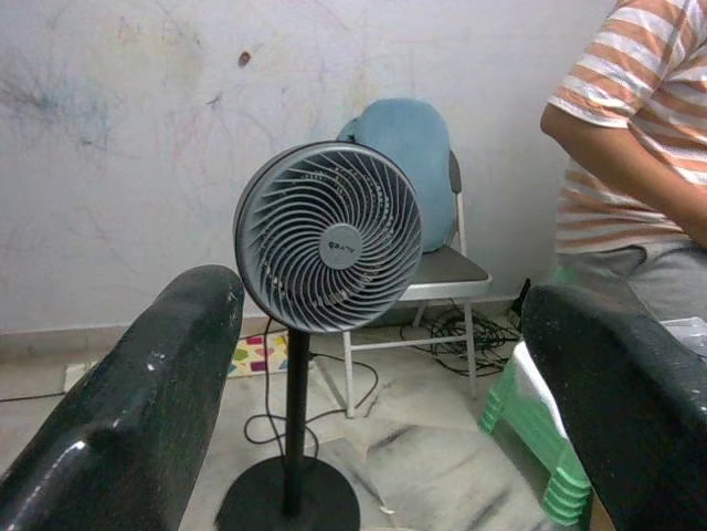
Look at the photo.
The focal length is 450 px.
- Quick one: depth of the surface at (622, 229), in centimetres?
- 80.7 centimetres
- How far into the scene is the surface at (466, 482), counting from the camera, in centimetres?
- 102.5 centimetres
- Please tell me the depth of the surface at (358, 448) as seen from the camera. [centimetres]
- 107.6 centimetres
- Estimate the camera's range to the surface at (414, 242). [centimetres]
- 63.3 centimetres
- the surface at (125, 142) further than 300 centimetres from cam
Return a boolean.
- false
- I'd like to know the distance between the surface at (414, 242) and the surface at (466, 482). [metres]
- 0.682 metres
